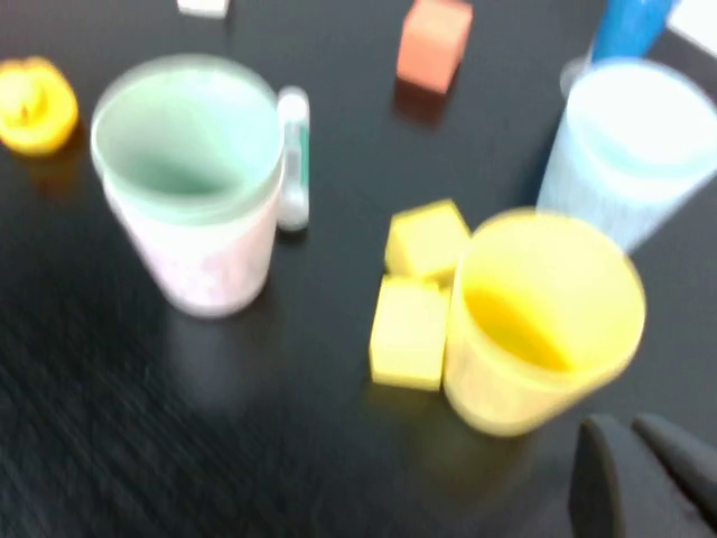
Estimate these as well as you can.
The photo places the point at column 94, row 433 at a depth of 34 centimetres.
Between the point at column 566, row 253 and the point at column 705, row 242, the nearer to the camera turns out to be the point at column 566, row 253.
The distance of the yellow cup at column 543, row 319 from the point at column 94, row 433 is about 23 centimetres.
